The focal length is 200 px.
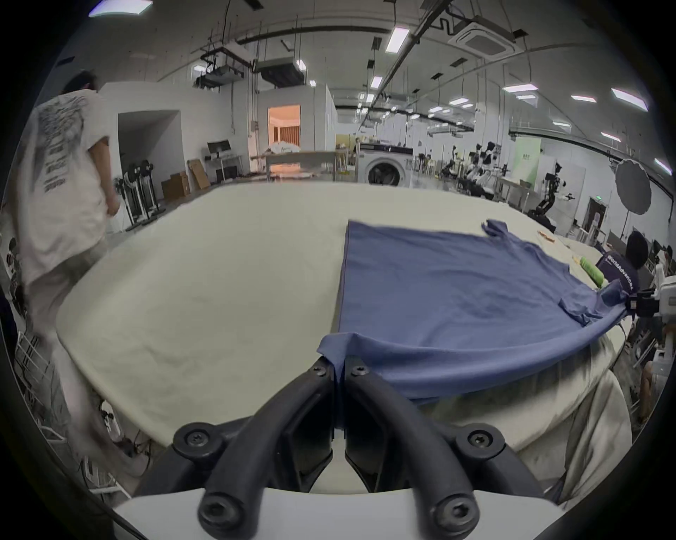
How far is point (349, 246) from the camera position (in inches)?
16.02

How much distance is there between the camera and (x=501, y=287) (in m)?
0.308

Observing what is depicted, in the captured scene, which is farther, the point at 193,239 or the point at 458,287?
the point at 193,239

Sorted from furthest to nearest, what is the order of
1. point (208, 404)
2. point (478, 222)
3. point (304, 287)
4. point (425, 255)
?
1. point (478, 222)
2. point (425, 255)
3. point (304, 287)
4. point (208, 404)

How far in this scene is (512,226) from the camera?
64.2cm

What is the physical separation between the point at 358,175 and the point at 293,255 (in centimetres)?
191.3

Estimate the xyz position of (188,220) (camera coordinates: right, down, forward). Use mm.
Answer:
(-516, -172, 549)

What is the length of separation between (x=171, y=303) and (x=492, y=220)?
2.947 feet

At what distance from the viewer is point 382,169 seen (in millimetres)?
1981

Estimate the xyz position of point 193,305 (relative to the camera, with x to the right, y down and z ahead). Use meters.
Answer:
(-0.220, 0.053, 0.248)

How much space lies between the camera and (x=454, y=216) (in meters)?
0.645

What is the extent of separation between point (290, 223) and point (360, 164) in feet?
5.763

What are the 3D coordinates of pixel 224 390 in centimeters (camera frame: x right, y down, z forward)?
(-11.7, 12.3, 15.8)

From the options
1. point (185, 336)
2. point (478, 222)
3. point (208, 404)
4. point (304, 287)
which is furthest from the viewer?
point (478, 222)

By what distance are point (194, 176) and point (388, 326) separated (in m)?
5.939

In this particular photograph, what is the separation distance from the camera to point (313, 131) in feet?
18.192

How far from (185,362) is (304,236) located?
1.133 feet

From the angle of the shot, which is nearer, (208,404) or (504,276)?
(208,404)

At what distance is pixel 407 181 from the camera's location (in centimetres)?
199.1

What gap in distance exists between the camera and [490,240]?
460 mm

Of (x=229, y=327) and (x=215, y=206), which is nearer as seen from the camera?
(x=229, y=327)

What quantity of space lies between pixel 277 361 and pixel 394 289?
20.1 cm

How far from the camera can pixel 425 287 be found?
1.011 feet
